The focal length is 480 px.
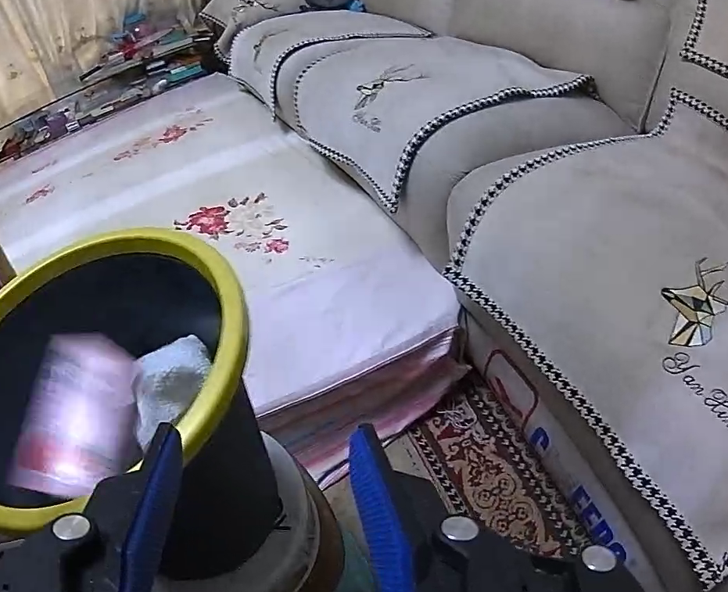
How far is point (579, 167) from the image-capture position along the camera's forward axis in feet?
2.188

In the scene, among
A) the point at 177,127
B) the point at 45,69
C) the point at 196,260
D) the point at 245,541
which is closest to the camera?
the point at 196,260

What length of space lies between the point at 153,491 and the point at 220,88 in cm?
219.7

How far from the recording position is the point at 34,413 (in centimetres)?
29.1

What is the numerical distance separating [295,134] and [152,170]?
49.6cm

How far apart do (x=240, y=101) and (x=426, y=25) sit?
80.8 centimetres

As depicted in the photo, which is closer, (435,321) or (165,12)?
(435,321)

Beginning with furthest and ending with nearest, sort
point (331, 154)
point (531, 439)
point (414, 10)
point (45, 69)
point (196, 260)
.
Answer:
1. point (45, 69)
2. point (414, 10)
3. point (331, 154)
4. point (531, 439)
5. point (196, 260)

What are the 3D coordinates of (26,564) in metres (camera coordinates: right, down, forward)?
(-0.050, 0.042, 0.052)

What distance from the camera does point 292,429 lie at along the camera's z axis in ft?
2.645

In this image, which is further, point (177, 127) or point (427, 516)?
point (177, 127)

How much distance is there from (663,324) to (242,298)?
0.472 meters

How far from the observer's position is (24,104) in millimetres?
2091

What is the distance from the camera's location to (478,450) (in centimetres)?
88.6

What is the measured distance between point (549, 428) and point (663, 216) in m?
0.379

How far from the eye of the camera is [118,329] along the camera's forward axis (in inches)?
14.02

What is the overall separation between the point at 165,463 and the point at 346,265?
90.6 cm

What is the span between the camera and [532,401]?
77.2 cm

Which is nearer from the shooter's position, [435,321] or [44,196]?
[435,321]

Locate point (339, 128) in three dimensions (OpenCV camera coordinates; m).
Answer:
(-0.044, -0.376, 1.042)

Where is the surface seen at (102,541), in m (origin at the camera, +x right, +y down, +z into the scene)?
(-0.042, 0.042, 0.065)

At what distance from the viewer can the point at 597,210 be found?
60.0 cm

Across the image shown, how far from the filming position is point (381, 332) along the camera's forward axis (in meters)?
0.851
